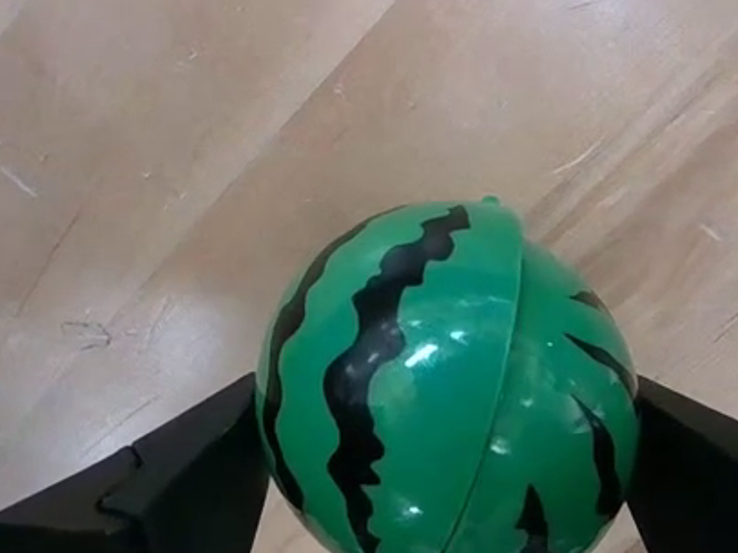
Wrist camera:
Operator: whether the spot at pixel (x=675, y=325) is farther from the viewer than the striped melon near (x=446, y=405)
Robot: yep
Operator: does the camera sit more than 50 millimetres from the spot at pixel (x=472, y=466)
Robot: yep
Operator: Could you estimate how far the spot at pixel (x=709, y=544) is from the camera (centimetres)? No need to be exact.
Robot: The camera is 7 centimetres from the spot at pixel (x=709, y=544).
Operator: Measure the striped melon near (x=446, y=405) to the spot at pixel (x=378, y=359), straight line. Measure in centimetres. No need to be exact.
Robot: roughly 1 centimetre
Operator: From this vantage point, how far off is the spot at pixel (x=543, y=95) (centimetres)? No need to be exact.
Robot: Its depth is about 11 centimetres.
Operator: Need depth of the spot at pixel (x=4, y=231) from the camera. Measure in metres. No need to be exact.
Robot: About 0.11 metres from the camera.
